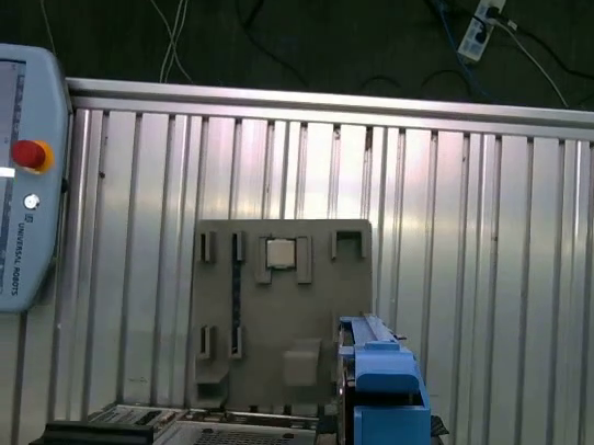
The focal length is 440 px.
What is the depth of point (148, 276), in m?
0.518
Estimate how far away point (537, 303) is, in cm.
53.2
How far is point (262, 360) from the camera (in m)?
0.511
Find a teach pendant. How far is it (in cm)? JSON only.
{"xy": [26, 174], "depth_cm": 47.8}
